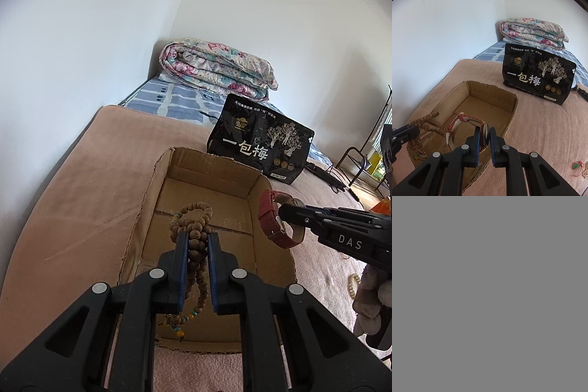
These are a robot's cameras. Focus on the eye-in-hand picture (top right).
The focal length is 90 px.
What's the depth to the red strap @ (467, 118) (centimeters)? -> 11.8 centimeters or so.
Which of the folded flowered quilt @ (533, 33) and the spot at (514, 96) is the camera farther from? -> The folded flowered quilt @ (533, 33), I'd say.
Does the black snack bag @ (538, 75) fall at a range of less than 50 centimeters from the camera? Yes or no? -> yes
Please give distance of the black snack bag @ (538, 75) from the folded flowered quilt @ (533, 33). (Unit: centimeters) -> Approximately 79.0 centimeters.
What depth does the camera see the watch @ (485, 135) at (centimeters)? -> Maybe 10.3 centimeters.
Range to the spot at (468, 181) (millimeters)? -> Depth: 127 millimeters.
